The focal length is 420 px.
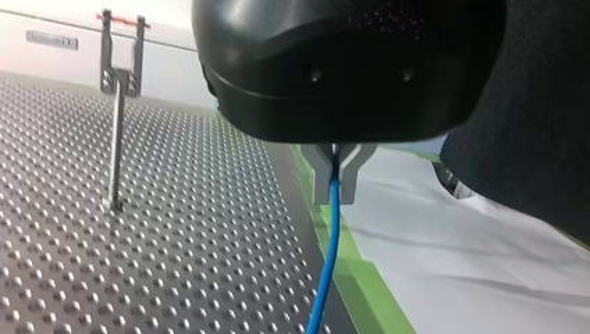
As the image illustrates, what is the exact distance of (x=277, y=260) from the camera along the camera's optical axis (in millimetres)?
376

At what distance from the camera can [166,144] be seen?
56.2cm

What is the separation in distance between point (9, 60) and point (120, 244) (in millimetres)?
1005

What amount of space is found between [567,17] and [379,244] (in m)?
0.445

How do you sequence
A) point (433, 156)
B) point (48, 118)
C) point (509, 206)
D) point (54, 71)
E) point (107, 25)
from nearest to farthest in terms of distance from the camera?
1. point (107, 25)
2. point (48, 118)
3. point (509, 206)
4. point (433, 156)
5. point (54, 71)

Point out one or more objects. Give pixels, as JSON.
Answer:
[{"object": "blue cable", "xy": [329, 256]}]

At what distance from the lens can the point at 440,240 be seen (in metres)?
0.521

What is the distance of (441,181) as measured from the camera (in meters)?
0.799

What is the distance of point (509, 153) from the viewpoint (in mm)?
685

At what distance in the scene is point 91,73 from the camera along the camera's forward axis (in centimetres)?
112.5

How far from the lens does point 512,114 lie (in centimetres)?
67.8

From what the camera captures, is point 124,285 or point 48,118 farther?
point 48,118

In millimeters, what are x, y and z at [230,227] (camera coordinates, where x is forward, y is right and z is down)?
(406, -67, 45)

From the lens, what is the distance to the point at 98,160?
18.53 inches

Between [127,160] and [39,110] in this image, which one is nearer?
[127,160]

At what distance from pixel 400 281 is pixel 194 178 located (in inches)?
9.96

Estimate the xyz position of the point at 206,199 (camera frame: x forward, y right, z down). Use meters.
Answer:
(0.446, -0.099, 0.021)

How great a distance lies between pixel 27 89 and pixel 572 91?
0.794 metres
